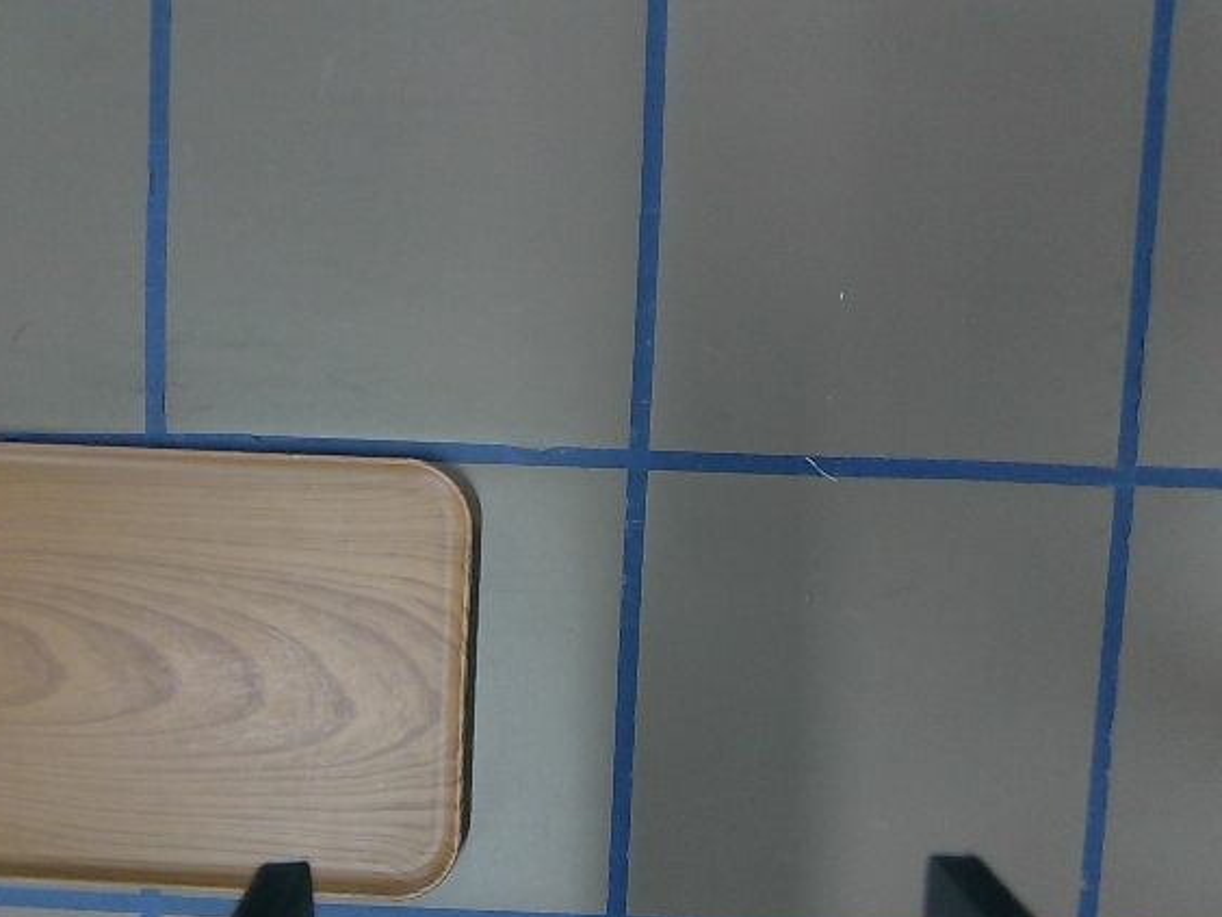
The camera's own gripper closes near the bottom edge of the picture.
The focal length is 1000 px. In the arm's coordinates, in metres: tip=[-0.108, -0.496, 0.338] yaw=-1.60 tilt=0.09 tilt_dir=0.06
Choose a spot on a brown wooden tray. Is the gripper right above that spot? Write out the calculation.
Brown wooden tray: at (150, 666)
Spot straight below the gripper: (570, 619)
Offset right in the picture: about -0.214 m
Offset up in the picture: about -0.020 m
Picture right, in the arm's axes = (cos(yaw), sin(yaw)) = (cos(-1.60), sin(-1.60)) = (-0.029, -1.000)
Picture up, in the arm's axes = (-sin(yaw), cos(yaw)) = (1.000, -0.029)
Move = offset right * picture right + offset up * picture up = -0.214 * (-0.029, -1.000) + (-0.020) * (1.000, -0.029) = (-0.014, 0.215) m
Goal = tip + move = (-0.108, -0.496) + (-0.014, 0.215) = (-0.122, -0.281) m
Distance to move = sqrt((-0.014)^2 + 0.215^2) = 0.215 m
Lined up (within 0.02 m)? 0.215 >= 0.02, so no
